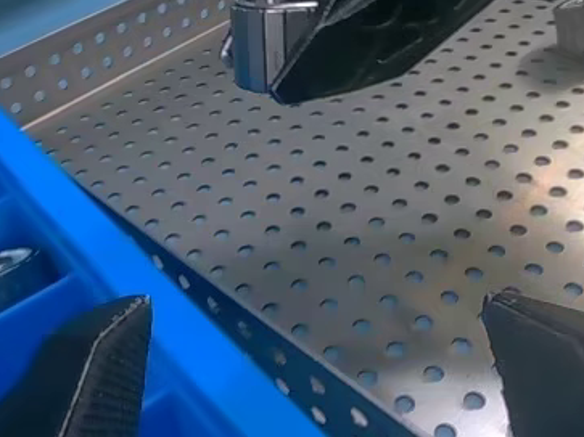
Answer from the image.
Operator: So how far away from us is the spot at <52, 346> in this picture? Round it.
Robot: Approximately 8 centimetres.
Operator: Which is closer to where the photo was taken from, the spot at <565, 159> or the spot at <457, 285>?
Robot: The spot at <457, 285>.
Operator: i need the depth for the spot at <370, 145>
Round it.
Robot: Approximately 31 centimetres.
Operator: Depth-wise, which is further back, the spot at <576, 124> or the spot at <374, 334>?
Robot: The spot at <576, 124>.
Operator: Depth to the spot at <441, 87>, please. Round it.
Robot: Approximately 34 centimetres.
